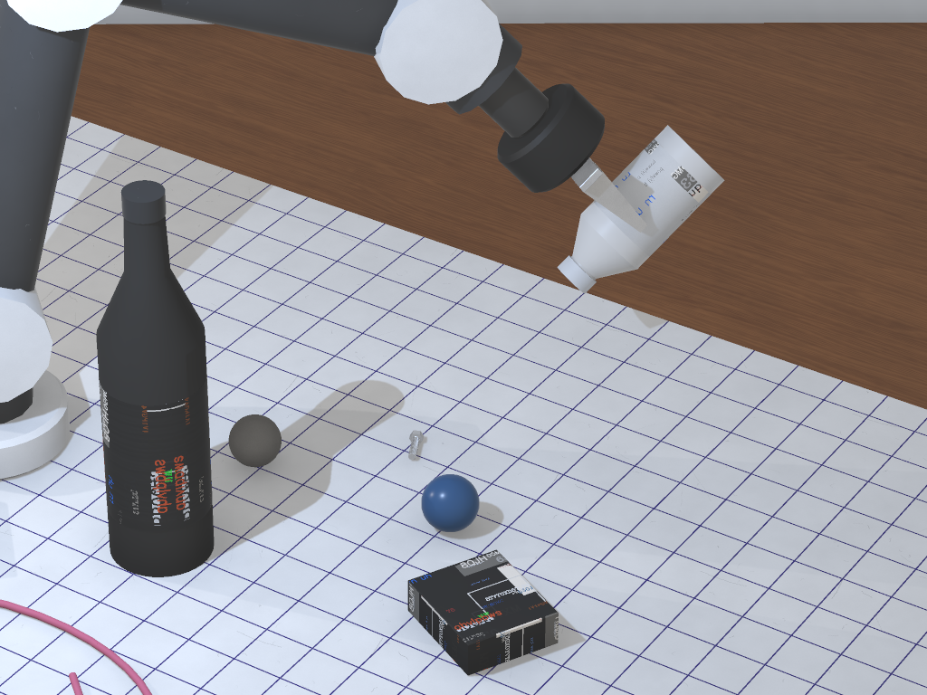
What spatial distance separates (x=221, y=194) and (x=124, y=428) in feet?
1.80

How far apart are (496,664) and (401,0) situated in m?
0.50

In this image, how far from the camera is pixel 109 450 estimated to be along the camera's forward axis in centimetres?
240.7

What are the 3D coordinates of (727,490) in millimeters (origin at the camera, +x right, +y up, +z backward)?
(197, -107, -2544)

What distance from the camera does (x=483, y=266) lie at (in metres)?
2.80

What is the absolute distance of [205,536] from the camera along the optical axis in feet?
8.05

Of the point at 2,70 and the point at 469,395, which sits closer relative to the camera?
the point at 2,70

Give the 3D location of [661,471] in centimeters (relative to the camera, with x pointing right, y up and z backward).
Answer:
(14.9, -9.3, -256.3)

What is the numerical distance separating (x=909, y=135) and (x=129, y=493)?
2268 mm

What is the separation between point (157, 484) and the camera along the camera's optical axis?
2.40 metres

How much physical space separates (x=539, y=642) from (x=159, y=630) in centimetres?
26.9

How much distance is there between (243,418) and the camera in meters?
2.55

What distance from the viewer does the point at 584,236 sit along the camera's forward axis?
2.63 m

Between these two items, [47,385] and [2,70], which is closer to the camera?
[2,70]

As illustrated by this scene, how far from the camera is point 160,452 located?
94.08 inches

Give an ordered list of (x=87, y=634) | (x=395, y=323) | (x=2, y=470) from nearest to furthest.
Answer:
1. (x=87, y=634)
2. (x=2, y=470)
3. (x=395, y=323)

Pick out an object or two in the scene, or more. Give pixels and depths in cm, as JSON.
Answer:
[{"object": "bolt", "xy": [415, 443], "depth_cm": 257.8}, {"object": "ball", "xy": [254, 441], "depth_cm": 253.8}]

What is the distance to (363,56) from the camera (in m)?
4.66
